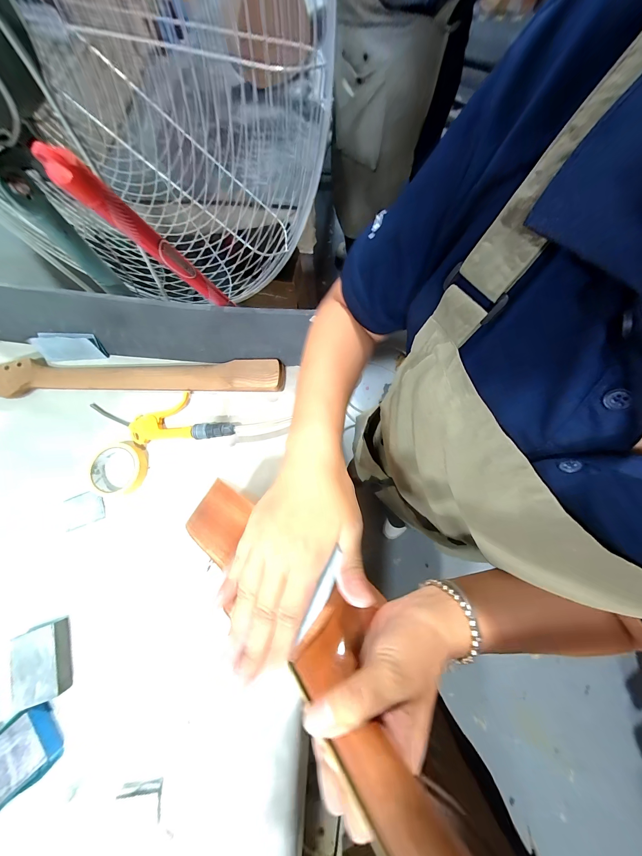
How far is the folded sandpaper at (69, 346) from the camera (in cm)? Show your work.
Opposite edges: (35, 348), (104, 348)
Real span ≈ 13.6 cm
Span in pixels = 104 − 35 = 69 px
Focal length ≈ 280 px
Depth = focal length × real span ÷ span in pixels = 280 × 13.6 ÷ 69 = 55.2 cm
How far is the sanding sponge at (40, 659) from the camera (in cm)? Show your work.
Opposite edges: (67, 616), (12, 714)
Real span ≈ 17.0 cm
Span in pixels = √((67 − 12)² + (714 − 616)²) = 112 px
Depth = focal length × real span ÷ span in pixels = 280 × 17.0 ÷ 112 = 42.5 cm
